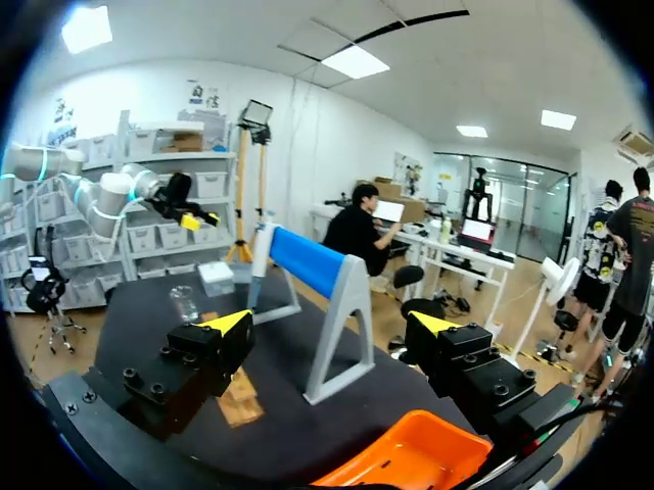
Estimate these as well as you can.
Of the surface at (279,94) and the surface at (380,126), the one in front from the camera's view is the surface at (279,94).
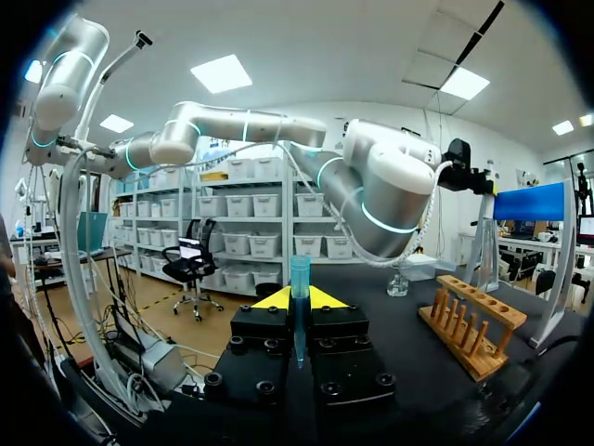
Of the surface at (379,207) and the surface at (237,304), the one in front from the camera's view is the surface at (379,207).
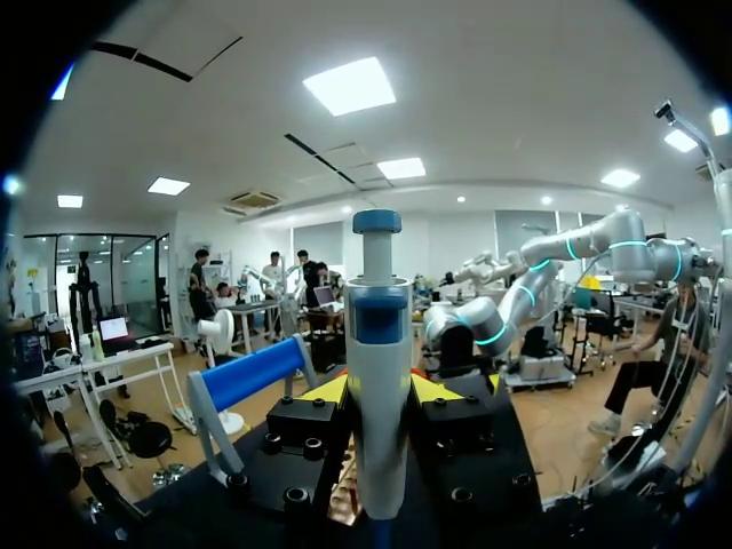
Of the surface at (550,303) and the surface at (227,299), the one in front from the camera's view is the surface at (550,303).
